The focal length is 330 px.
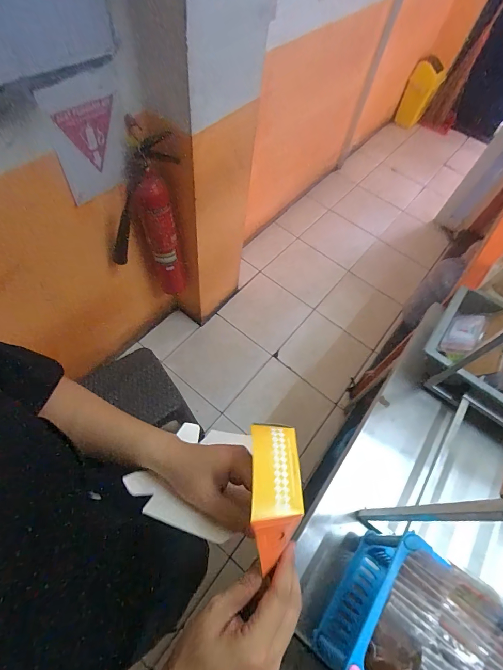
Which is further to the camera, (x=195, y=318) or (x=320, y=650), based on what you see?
(x=195, y=318)

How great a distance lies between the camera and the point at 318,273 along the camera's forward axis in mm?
2025

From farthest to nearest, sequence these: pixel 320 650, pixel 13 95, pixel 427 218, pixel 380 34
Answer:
pixel 427 218
pixel 380 34
pixel 13 95
pixel 320 650

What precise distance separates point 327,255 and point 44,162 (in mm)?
1612

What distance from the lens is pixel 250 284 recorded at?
1929mm

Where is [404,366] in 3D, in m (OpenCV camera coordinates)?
(0.385, 0.079, 0.832)

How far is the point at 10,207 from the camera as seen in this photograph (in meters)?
0.92

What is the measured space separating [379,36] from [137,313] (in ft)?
5.84

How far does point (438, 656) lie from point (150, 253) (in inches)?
50.39

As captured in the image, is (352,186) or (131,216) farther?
(352,186)

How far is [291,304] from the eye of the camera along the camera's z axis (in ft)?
6.26

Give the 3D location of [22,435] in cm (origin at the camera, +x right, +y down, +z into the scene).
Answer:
(-24.8, 10.9, 35.7)

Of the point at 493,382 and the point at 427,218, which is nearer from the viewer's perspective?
the point at 493,382

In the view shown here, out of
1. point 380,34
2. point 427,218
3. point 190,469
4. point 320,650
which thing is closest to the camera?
point 190,469

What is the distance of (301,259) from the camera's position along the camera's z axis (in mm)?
2079

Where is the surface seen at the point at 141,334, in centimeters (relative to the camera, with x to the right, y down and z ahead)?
(-55.2, -0.1, 165.9)

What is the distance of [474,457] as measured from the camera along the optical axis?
0.72 m

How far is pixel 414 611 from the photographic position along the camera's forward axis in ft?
1.46

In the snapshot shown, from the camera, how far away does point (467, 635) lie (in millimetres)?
436

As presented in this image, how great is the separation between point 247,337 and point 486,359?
118.6 cm

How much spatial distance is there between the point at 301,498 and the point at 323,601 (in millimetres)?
425

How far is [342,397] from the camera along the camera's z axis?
5.290 ft

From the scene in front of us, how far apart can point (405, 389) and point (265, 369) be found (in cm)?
93.3
